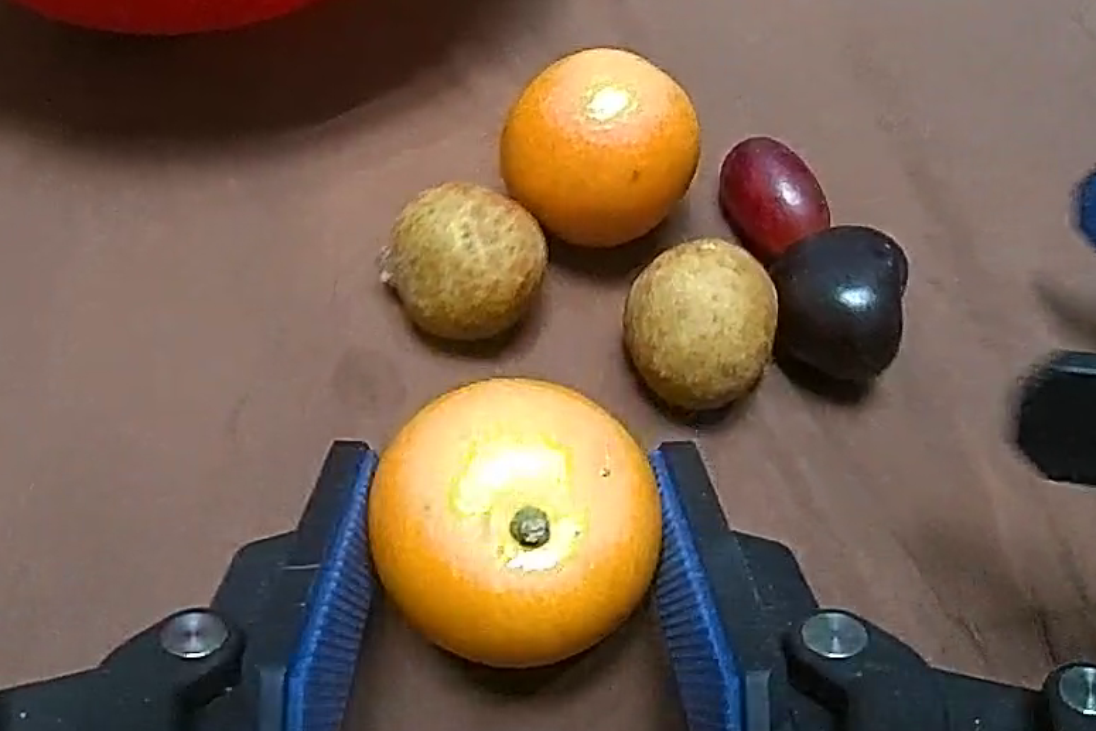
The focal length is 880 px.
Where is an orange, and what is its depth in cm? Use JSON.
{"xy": [518, 512], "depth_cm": 9.4}
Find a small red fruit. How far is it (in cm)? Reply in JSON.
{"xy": [768, 193], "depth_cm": 16.4}
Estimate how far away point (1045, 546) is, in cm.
13.6
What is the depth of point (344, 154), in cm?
17.9
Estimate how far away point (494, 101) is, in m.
0.192
